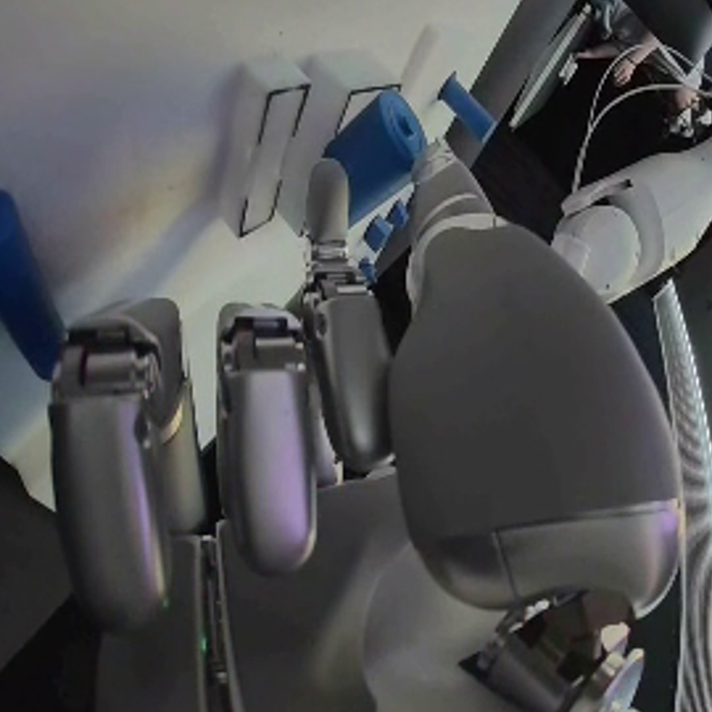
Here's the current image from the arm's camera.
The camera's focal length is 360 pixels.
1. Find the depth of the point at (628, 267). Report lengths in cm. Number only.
29.1
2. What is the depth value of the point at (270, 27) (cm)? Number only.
8.5
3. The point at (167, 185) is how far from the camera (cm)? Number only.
9.8
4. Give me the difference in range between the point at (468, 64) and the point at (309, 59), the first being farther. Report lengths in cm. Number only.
11.3
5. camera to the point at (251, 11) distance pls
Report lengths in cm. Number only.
7.6
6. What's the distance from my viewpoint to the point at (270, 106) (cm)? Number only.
9.3
